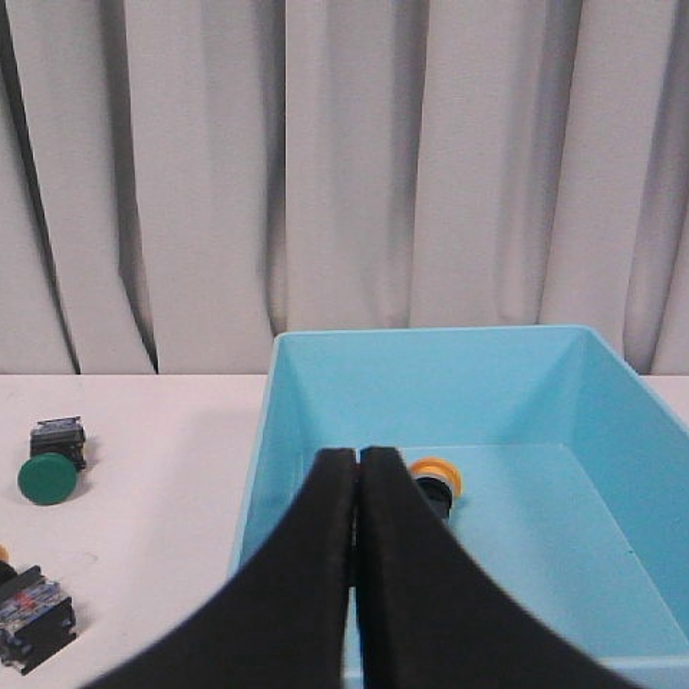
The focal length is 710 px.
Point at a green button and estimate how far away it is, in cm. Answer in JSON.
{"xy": [49, 474], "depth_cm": 49.5}
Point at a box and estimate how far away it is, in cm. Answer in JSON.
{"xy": [600, 516], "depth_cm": 47.8}
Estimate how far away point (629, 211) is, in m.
0.602
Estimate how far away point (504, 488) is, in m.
0.512
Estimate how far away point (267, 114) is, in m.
0.598
